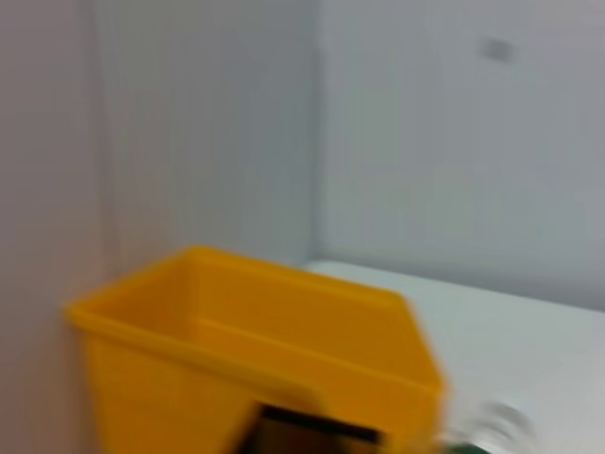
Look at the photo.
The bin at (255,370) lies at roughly 40.0 cm from the camera.
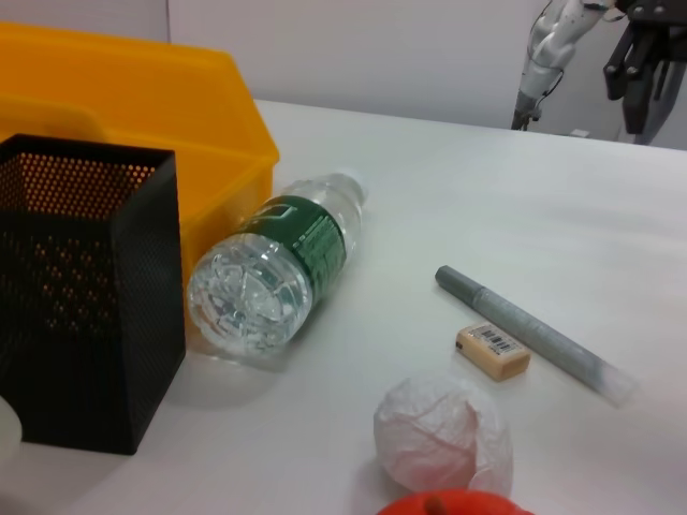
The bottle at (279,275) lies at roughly 31.3 cm from the camera.
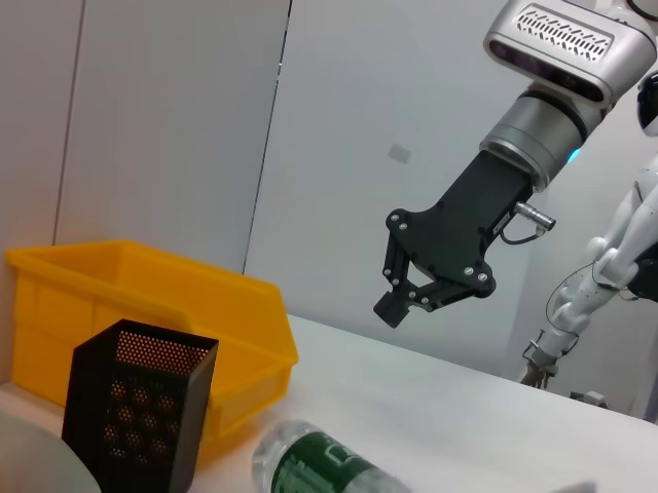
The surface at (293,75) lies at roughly 91.7 cm from the camera.
